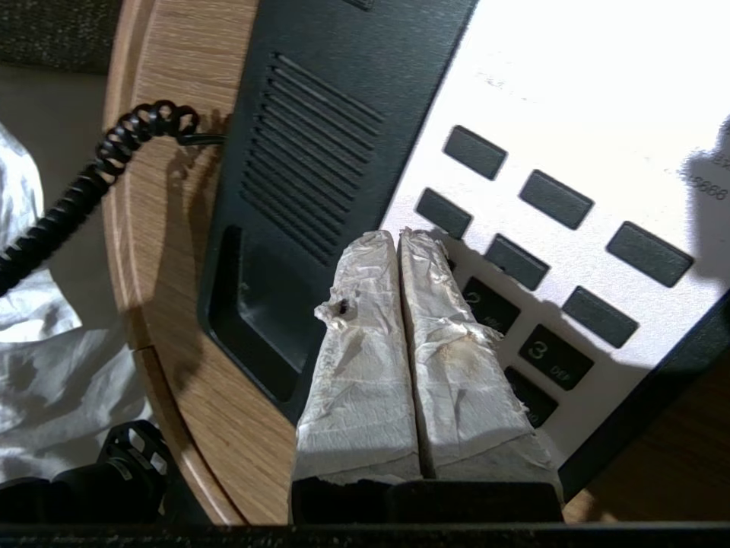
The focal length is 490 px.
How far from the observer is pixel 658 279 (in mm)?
99

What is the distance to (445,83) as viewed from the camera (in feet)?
0.375

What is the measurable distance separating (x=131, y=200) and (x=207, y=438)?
14.0cm

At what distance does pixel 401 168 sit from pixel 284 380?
10.2cm

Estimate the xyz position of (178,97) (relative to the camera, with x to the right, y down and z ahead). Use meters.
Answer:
(-0.090, -0.085, 0.232)

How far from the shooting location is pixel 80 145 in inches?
20.98

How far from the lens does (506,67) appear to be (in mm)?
105

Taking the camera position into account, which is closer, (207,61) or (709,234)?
(709,234)

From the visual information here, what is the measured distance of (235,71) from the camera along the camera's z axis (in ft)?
0.685

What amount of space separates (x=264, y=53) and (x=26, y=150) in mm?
451

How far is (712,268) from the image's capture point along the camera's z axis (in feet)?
0.305

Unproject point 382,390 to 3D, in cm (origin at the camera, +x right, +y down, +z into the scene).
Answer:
(0.3, 1.8, 7.7)

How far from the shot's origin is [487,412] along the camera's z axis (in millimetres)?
76

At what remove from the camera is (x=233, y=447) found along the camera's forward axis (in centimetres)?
25.9

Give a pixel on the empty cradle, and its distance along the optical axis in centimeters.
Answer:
[260,305], 19.6 centimeters

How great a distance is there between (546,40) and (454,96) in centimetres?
2.3

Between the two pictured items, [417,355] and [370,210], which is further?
[370,210]

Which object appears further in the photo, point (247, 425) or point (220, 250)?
point (247, 425)
